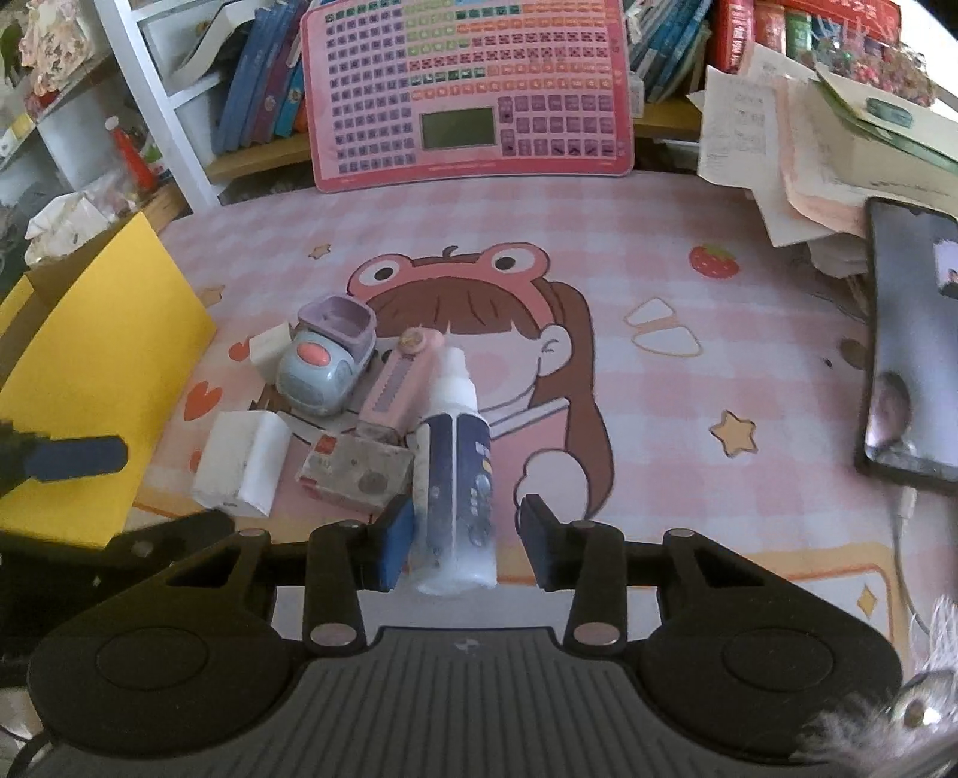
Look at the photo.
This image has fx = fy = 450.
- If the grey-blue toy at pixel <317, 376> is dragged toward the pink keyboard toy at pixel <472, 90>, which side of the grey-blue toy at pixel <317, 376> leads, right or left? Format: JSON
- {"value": "right"}
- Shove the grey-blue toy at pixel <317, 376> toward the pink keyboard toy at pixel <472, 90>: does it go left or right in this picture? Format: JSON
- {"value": "right"}
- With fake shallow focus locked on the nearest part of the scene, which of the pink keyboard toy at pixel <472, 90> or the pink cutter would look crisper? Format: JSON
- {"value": "the pink cutter"}
